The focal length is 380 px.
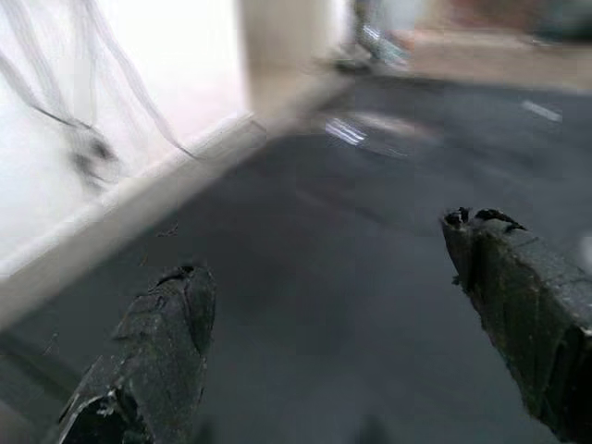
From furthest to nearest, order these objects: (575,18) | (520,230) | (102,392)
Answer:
1. (575,18)
2. (520,230)
3. (102,392)

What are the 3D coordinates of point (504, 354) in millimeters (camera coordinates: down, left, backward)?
(31, -47, -84)

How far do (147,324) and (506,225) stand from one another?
0.268 feet

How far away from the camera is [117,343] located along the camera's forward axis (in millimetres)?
68

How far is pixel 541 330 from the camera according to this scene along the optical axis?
0.210 ft

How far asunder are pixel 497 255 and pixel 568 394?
0.092 feet

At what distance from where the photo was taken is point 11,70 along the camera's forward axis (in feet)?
2.659

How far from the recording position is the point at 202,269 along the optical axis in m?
0.097

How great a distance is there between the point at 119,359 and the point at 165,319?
12 mm

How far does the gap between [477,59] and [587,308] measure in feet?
3.458

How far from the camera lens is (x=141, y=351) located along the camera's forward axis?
6.5 cm

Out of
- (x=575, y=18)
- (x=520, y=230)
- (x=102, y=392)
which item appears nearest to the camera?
(x=102, y=392)

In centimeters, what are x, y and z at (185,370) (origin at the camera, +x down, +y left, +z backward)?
(3.3, 2.4, -7.9)

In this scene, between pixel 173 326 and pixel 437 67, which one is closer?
pixel 173 326

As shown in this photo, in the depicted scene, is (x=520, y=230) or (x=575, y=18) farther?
(x=575, y=18)

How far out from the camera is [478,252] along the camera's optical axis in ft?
0.281

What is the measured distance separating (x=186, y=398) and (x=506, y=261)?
73 millimetres

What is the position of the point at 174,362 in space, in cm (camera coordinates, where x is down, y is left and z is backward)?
(2.9, 2.5, -7.5)

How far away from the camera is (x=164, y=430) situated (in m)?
0.069

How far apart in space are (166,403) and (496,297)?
70 millimetres

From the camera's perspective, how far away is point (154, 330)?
70 millimetres

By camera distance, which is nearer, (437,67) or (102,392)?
(102,392)

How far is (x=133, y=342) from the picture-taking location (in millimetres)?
67
